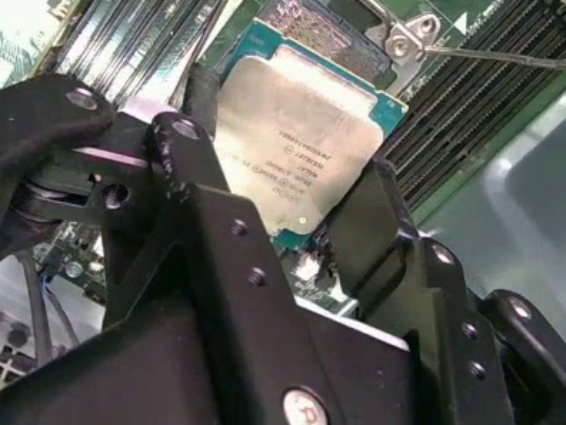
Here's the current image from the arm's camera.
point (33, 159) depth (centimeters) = 8.5
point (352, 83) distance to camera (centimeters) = 13.8
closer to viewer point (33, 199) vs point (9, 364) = point (33, 199)
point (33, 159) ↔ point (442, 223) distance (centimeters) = 20.0
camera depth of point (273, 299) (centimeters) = 7.6
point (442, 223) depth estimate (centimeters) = 25.3
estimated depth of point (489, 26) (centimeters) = 21.4
